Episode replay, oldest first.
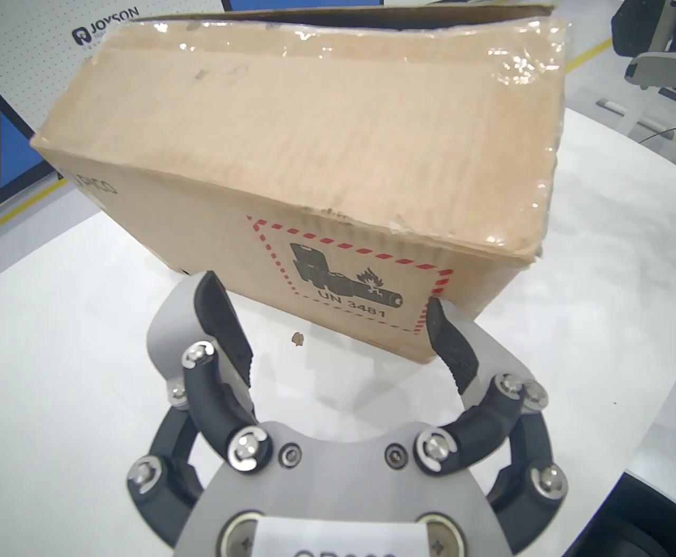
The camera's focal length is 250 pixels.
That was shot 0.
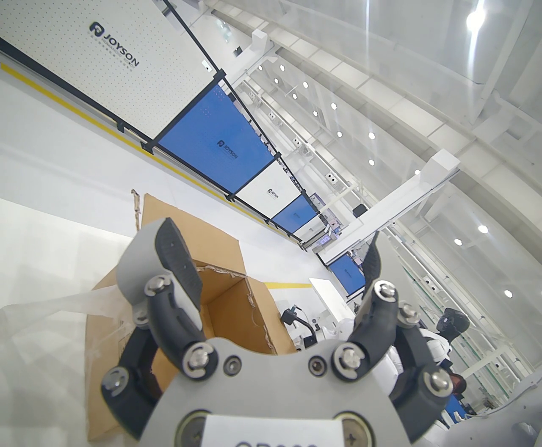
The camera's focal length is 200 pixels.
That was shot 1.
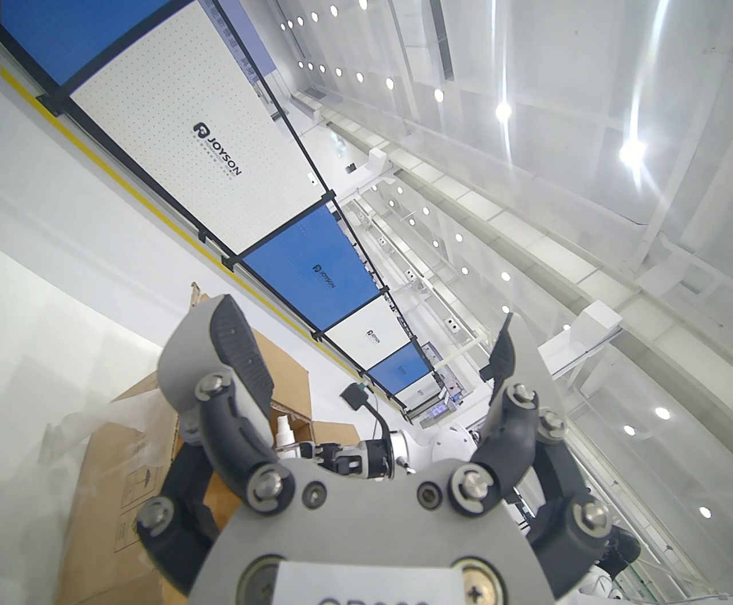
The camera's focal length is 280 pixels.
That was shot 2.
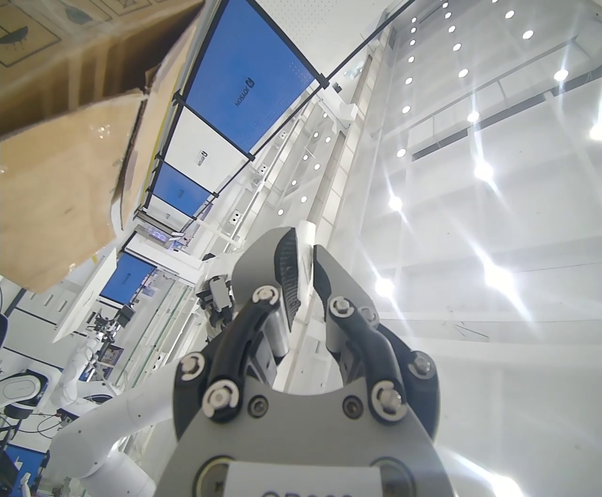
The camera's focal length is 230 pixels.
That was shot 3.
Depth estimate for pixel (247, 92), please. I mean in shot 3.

237.6 cm.

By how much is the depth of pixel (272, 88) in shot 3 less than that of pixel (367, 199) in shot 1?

514.1 cm.

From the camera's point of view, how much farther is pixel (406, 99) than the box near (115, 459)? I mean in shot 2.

741.4 cm.

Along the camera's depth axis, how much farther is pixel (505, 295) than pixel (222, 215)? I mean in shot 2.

555.4 cm.

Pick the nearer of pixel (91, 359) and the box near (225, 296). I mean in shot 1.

Pixel (91, 359).

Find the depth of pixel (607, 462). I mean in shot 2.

653.8 cm.

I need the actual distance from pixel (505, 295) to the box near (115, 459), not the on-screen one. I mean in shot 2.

853.4 cm.

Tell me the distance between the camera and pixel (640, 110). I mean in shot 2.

373.2 cm.

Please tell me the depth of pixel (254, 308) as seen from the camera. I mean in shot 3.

8.7 cm.

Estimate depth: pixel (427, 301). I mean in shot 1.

657.7 cm.

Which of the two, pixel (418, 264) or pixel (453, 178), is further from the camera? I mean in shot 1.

Pixel (418, 264).

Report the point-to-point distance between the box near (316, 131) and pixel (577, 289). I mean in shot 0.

28.9 cm.

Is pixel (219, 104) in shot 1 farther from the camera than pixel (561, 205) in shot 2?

No.

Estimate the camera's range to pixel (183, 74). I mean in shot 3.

235.3 cm.

